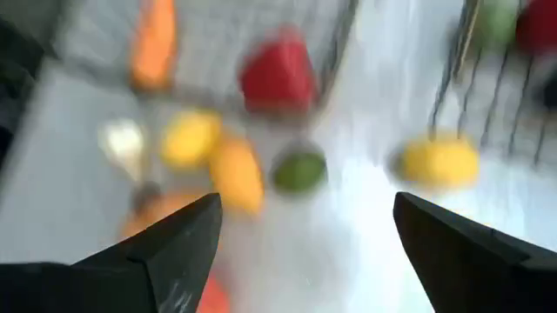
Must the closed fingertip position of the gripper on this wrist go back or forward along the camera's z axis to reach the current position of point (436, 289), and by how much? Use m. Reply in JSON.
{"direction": "back", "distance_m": 0.026}

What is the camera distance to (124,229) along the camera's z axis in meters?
0.235

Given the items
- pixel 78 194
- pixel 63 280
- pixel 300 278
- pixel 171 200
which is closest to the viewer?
pixel 63 280

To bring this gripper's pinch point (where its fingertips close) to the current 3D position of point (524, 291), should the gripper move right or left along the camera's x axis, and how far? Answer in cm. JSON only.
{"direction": "right", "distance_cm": 3.9}

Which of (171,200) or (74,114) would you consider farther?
(74,114)

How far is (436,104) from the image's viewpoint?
29.8 centimetres

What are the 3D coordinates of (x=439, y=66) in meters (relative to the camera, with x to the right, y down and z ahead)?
(0.176, -0.100, 0.307)

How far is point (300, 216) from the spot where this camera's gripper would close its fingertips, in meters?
0.183

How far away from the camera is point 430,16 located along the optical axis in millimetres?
320

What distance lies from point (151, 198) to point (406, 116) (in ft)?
0.913

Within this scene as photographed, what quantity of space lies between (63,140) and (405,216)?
37.4 centimetres

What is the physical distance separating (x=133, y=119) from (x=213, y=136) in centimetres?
11.8

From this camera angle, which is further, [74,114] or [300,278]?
[74,114]

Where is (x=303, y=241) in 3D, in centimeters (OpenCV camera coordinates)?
(2.4, 8.4, 28.2)

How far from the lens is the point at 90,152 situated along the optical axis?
319 millimetres

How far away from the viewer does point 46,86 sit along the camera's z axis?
34.2 centimetres

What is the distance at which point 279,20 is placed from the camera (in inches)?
13.20

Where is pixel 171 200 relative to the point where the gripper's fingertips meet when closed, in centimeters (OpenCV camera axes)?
(-10.3, 1.8, 13.3)

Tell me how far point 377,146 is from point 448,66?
0.398 feet

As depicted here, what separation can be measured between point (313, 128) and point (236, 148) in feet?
0.302

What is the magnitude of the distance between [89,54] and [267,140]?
0.252 metres

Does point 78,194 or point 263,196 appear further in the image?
point 78,194

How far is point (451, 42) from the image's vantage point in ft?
1.021

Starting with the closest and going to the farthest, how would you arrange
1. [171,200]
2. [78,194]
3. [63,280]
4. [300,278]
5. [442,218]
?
[63,280] < [442,218] < [171,200] < [300,278] < [78,194]

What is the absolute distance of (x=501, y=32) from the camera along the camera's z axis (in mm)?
266

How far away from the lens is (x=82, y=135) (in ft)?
1.065

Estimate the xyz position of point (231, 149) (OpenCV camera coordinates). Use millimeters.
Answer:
(-43, -8, 258)
